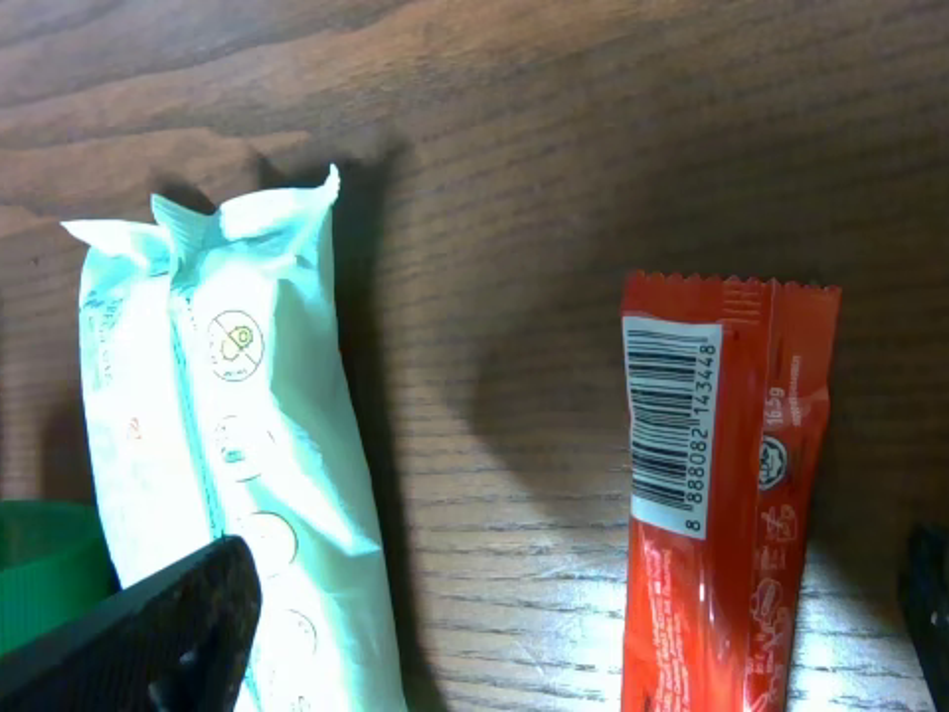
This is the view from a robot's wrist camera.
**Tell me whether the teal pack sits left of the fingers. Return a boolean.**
True

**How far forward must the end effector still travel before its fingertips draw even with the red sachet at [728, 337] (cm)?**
1.9

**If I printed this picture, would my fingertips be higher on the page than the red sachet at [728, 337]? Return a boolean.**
False

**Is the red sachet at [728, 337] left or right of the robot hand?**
right

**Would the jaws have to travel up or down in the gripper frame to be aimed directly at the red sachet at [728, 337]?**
up

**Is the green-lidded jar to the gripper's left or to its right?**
left

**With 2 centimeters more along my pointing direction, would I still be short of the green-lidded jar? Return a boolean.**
True

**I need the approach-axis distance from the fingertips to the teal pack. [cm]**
2.9

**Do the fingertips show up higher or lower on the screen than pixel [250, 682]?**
Higher

